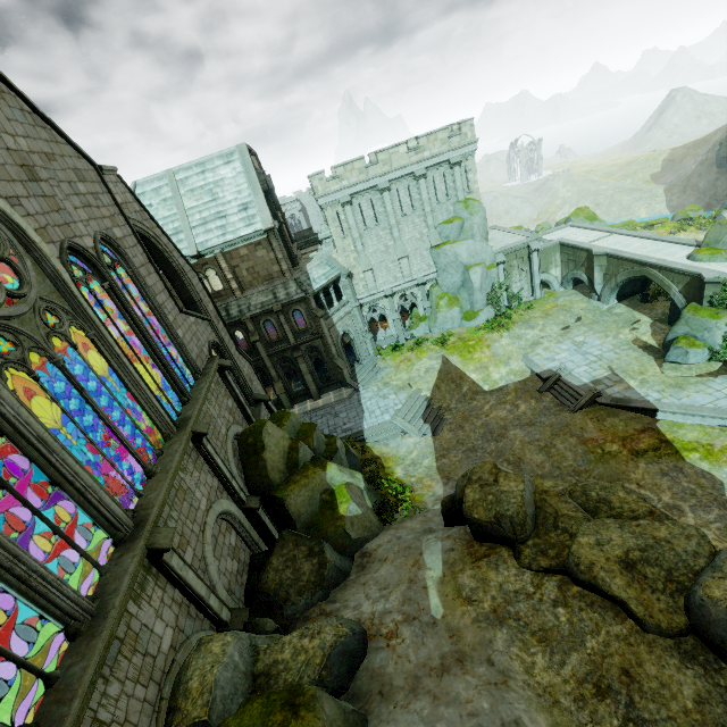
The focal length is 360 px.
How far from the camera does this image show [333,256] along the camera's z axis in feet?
105

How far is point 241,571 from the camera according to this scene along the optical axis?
47.4 ft

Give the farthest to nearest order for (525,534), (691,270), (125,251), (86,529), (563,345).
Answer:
(563,345) > (691,270) > (86,529) > (125,251) > (525,534)

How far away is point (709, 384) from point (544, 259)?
59.5 feet

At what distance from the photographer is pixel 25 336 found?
29.1ft

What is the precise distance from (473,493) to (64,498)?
1191 cm

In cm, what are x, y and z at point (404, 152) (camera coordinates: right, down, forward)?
(333, -1693, 2920)

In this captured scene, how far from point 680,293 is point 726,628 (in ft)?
78.8

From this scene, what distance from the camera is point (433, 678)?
8.41 m

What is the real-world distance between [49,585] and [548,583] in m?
12.0

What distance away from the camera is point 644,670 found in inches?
324

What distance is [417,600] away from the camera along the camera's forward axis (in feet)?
36.7

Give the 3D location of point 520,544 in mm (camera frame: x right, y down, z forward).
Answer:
(4991, 5748, 11531)

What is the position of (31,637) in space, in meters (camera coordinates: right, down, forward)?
(-14.60, 12.05, 15.97)

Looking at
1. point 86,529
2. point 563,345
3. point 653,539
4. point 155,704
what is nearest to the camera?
point 155,704

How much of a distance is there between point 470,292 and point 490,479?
2274 cm

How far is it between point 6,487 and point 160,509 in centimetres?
382

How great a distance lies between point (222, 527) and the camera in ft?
46.6

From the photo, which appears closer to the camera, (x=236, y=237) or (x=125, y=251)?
(x=125, y=251)

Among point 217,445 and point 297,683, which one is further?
point 217,445

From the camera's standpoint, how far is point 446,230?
3181cm

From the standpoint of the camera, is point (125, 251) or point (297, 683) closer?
point (297, 683)

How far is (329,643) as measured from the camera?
932cm
